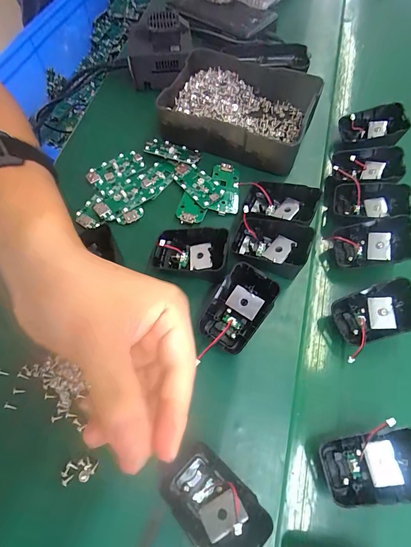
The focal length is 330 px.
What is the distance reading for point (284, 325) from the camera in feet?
0.95

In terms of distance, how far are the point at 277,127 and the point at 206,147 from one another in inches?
3.57

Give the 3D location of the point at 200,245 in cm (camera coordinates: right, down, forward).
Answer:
(-0.4, -2.6, 30.5)

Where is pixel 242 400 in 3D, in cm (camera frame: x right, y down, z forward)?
(3.0, 10.4, 26.9)

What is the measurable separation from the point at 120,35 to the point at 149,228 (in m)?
0.66

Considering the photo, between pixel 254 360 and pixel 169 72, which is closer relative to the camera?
pixel 254 360

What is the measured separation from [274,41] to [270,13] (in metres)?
0.04

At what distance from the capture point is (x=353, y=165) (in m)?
0.35

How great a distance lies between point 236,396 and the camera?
271 mm

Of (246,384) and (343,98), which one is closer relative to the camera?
(246,384)

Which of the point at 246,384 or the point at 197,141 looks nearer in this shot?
the point at 246,384

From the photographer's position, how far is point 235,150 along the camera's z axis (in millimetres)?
358

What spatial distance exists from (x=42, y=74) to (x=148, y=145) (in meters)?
0.53

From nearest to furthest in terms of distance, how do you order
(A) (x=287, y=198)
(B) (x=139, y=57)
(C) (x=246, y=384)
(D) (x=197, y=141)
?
(C) (x=246, y=384) < (A) (x=287, y=198) < (D) (x=197, y=141) < (B) (x=139, y=57)

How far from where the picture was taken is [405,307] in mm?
277

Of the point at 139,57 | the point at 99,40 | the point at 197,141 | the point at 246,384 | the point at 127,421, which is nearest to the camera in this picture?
the point at 127,421

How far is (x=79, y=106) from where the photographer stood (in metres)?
0.70

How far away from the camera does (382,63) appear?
0.92 metres

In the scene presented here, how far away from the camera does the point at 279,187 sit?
0.33 meters

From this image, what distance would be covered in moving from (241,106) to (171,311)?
315 mm

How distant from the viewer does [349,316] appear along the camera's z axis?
0.30 meters

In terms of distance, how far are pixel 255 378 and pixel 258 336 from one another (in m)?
0.04

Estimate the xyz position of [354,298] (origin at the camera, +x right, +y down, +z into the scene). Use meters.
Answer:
(0.135, 0.023, 0.299)
